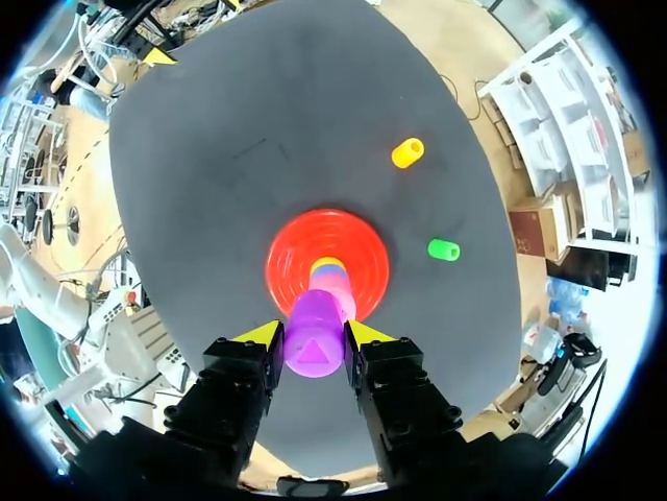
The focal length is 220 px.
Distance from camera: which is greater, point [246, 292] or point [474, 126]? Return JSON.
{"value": "point [474, 126]"}
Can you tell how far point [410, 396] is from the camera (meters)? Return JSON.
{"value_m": 0.058}
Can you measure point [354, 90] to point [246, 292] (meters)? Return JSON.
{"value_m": 0.354}
